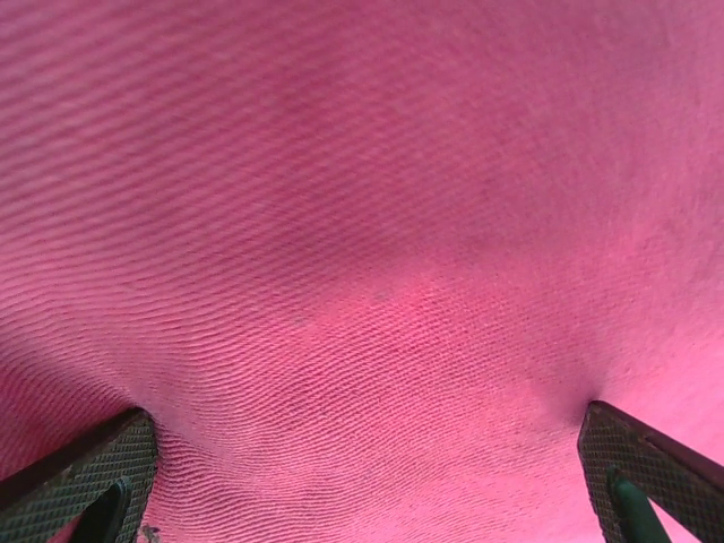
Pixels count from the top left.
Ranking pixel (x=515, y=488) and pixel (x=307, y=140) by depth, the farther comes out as pixel (x=515, y=488).
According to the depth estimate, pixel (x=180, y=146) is 0.06 m from the camera.
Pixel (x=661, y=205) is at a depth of 0.08 m.
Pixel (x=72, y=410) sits 0.08 m from the camera.
